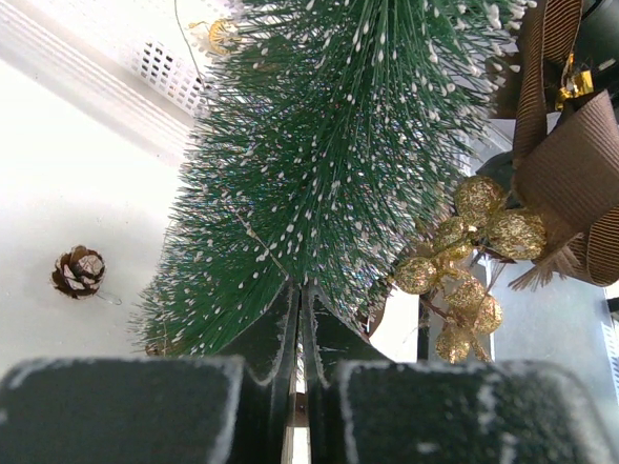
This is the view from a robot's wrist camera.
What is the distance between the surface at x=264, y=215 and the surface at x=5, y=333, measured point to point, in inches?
9.9 in
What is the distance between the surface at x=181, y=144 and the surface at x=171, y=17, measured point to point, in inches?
7.0 in
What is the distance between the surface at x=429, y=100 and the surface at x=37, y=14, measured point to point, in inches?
17.2 in
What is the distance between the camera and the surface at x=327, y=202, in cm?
15.0 cm
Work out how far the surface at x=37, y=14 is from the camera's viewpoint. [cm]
39.8 cm
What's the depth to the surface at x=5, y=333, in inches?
11.3 in
